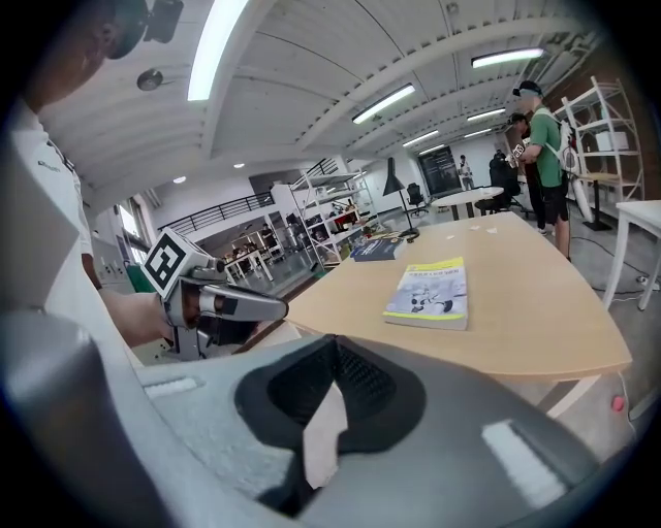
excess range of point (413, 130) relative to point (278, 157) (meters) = 1.2
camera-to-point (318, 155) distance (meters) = 3.5
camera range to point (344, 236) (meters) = 3.1
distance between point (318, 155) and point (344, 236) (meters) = 2.3
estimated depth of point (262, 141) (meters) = 2.3
